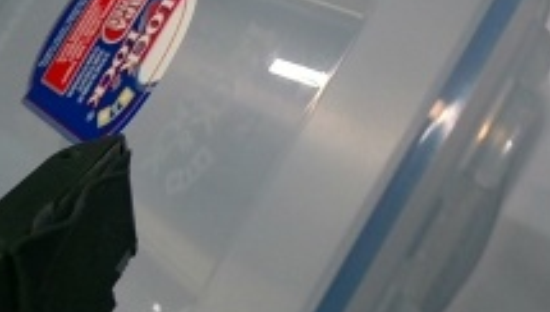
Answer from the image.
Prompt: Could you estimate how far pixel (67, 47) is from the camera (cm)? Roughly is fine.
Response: 16 cm

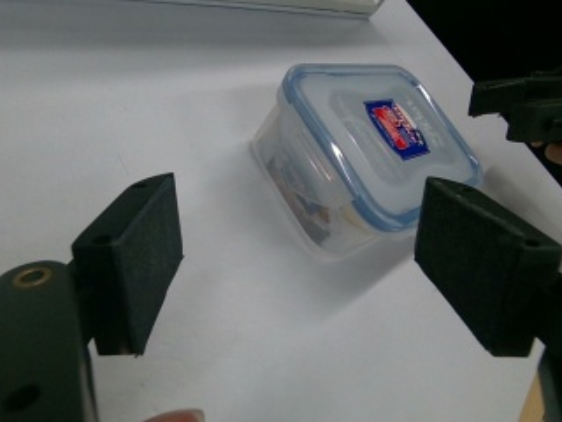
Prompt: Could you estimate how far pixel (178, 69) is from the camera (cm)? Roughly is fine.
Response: 21 cm

